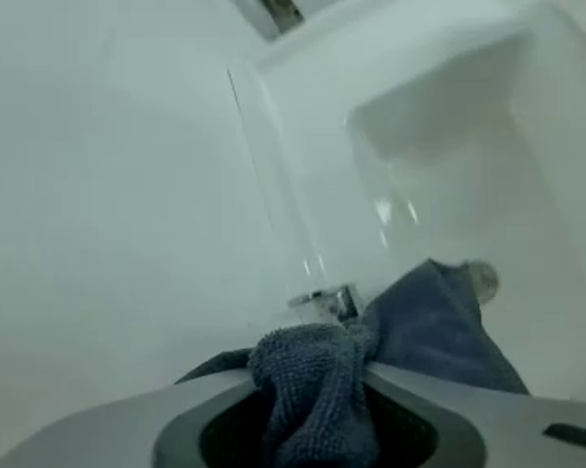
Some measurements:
For my depth test, please say which of the spot at column 181, row 186 and the spot at column 281, row 208 is the farther object.
The spot at column 281, row 208.
For my depth test, please say which of the spot at column 194, row 310 and the spot at column 417, row 144 is the farther object.
The spot at column 417, row 144.
For my depth test, please say which of the spot at column 199, row 171 and the spot at column 304, row 75 is the farther object.
The spot at column 304, row 75.
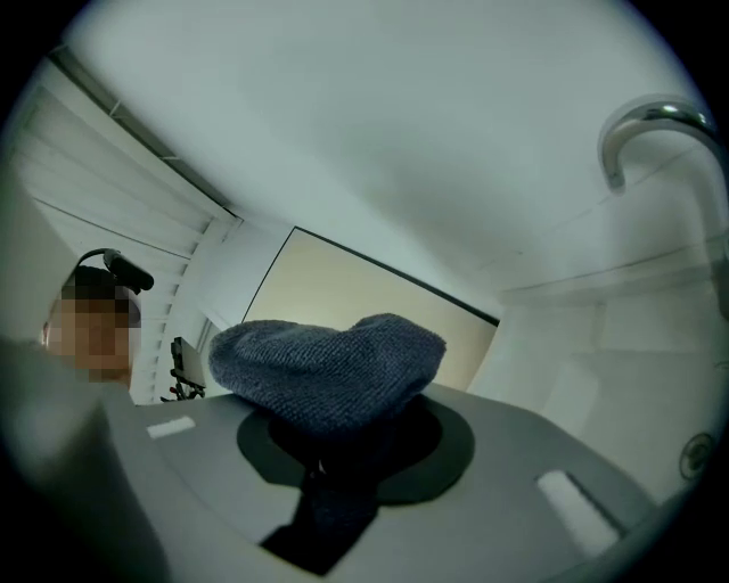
For my depth test, please say which of the spot at column 394, row 245 and the dark blue cloth near column 332, row 358 is the farther object.
The spot at column 394, row 245.
For my depth test, please say which of the spot at column 507, row 187 and the spot at column 319, row 167 is the farther object.
The spot at column 319, row 167.
For my depth test, please say which of the spot at column 303, row 228 and the spot at column 346, row 213 is the farther object.
The spot at column 303, row 228.
